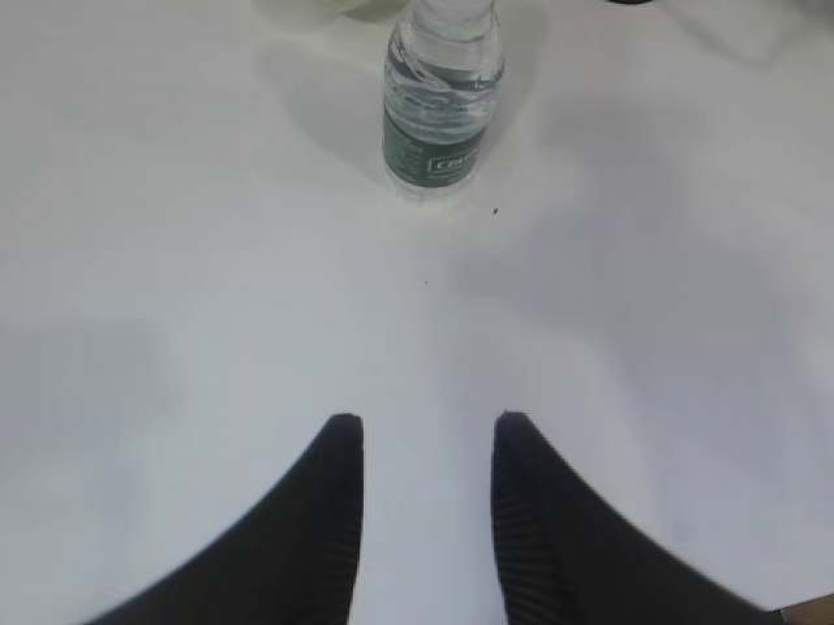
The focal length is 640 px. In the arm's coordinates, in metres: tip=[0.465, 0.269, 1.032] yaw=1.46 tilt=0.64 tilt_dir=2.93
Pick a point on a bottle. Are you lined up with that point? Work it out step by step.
Bottle: at (442, 106)
Going straight down, the gripper lands at: (389, 466)
Gap right in the picture ≈ 0.018 m
Gap up in the picture ≈ 0.169 m
Picture right, in the arm's axes = (cos(yaw), sin(yaw)) = (cos(1.46), sin(1.46)) = (0.111, 0.994)
Picture up, in the arm's axes = (-sin(yaw), cos(yaw)) = (-0.994, 0.111)
Move = gap right * picture right + gap up * picture up = 0.018 * (0.111, 0.994) + 0.169 * (-0.994, 0.111) = (-0.166, 0.037) m
New position = tip + move = (0.465, 0.269) + (-0.166, 0.037) = (0.299, 0.306) m
Length of the move = sqrt((-0.166)^2 + 0.037^2) = 0.170 m
Lined up (within 0.02 m)? 0.170 >= 0.02, so no
